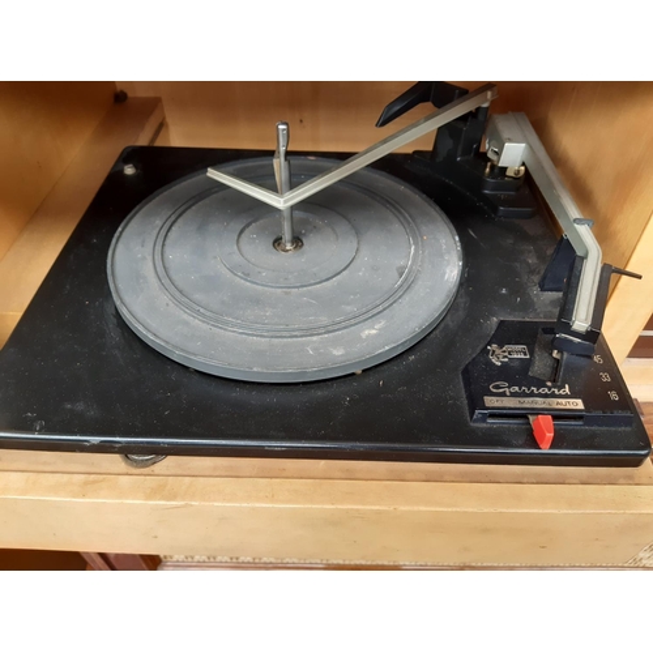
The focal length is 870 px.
the turntable spindle grasp width	0.007m
depth reading for the garrard nameplate @ (536,402)	0.528m
est. length of the garrard nameplate @ (536,402)	0.060m
